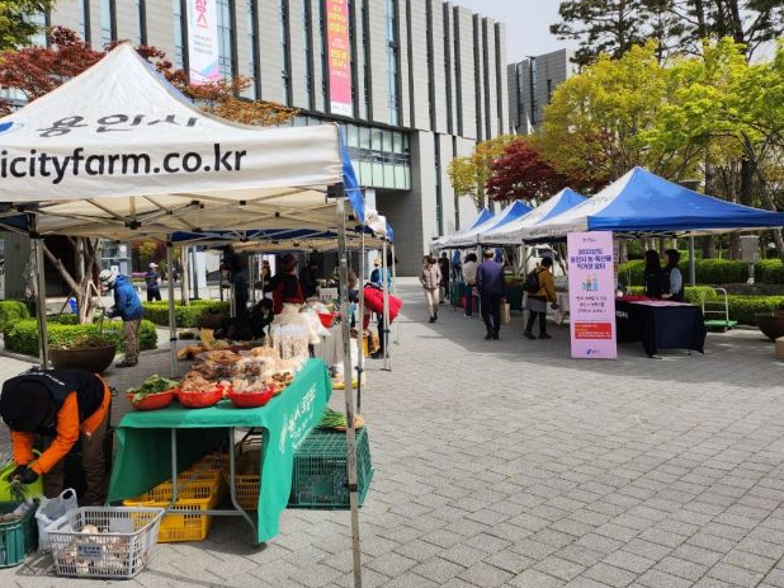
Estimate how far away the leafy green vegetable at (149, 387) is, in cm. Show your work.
Edges: (127, 393), (178, 380)
True size ≈ 38.9 cm
Size in the image = √((178 − 127)² + (393 − 380)²) = 53 px
Focal length ≈ 630 px
Distance from the camera = focal length × true size / size in the image = 630 × 38.9 / 53 = 462.4 cm
